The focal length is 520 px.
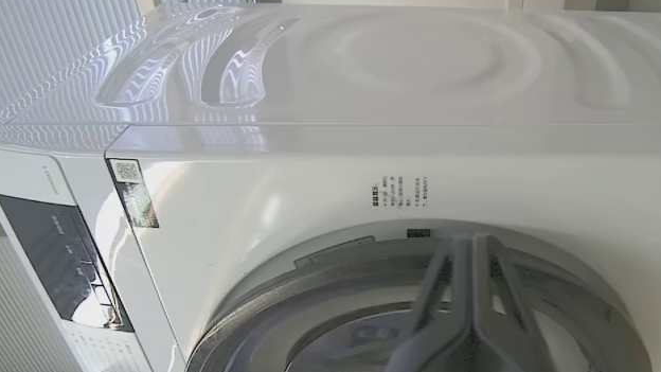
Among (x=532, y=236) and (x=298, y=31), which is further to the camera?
(x=298, y=31)

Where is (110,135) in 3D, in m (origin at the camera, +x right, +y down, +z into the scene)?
(-0.167, -0.040, 0.449)

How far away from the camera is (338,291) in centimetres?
42.4

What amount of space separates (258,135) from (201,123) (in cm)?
5.2

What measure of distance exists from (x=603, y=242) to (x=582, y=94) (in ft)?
0.463

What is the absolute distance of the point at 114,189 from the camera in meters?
0.445

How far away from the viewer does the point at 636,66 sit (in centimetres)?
49.1

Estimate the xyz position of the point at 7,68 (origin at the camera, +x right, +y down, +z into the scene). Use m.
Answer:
(-0.683, -0.256, 1.275)

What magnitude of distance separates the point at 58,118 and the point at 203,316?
0.208m

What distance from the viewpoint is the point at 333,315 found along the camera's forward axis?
1.515 ft

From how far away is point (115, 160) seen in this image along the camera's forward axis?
16.95 inches

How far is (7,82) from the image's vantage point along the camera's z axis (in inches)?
50.93

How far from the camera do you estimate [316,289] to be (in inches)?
16.68

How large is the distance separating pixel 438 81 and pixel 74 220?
333mm

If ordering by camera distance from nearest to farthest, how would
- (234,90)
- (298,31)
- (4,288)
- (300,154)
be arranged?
(300,154) < (234,90) < (298,31) < (4,288)

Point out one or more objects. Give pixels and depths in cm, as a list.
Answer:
- door (624, 336): 40.9 cm

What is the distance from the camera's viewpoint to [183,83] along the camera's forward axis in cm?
52.6
